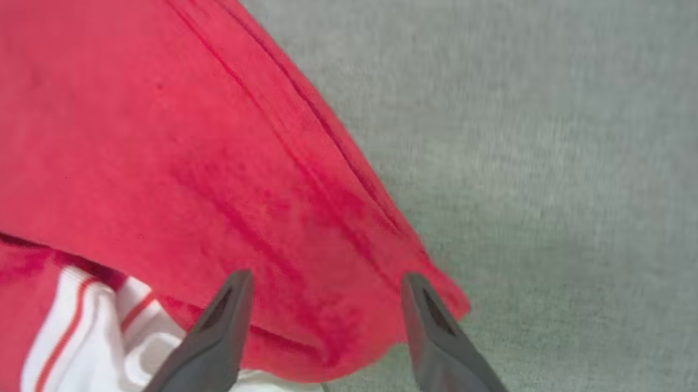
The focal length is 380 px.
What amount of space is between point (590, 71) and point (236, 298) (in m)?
0.165

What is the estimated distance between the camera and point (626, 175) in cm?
16.1

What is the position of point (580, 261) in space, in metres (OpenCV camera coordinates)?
(0.093, 0.026, 0.156)

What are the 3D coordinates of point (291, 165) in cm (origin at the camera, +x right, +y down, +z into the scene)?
(-2.5, -1.3, 16.2)

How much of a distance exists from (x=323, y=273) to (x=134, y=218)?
85 mm

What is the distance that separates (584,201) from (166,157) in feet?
0.578

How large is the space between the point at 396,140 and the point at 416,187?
0.071 feet

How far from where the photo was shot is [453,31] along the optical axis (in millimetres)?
171

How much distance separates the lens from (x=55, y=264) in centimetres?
14.6

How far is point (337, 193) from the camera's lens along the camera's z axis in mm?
158

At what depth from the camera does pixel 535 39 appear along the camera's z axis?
0.169 m

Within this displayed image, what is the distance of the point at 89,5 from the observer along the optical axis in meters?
0.174

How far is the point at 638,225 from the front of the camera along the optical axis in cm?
15.8

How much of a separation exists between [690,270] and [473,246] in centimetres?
8.7

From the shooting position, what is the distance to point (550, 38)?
16.9 cm

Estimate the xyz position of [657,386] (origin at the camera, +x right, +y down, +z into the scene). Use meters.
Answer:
(0.124, 0.076, 0.149)

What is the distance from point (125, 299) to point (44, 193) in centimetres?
6.1

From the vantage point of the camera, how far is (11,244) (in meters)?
0.152
